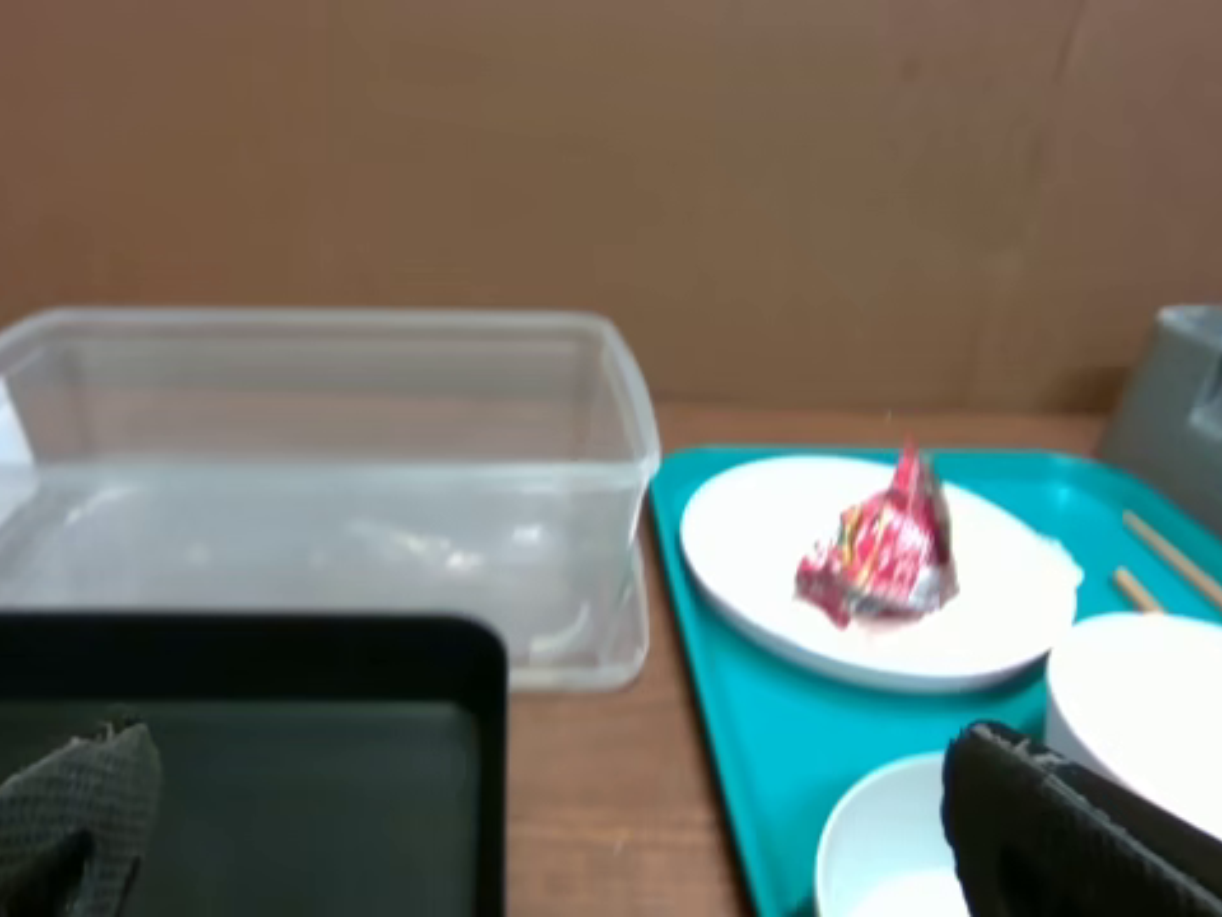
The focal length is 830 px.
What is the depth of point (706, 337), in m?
0.61
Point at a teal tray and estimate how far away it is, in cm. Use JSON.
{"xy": [803, 729], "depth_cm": 33.2}
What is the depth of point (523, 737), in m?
0.33
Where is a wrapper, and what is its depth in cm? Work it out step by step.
Location: (871, 574)
Edge pixels: (846, 510), (941, 602)
Apparent span = √((941 - 846)² + (602 - 510)²) = 132 px
Physical span ≈ 6.0 cm
Depth = focal length · physical span / apparent span = 830 · 6.0 / 132 = 37.7 cm
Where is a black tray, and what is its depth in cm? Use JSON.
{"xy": [329, 717], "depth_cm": 32.9}
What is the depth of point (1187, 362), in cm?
50.1
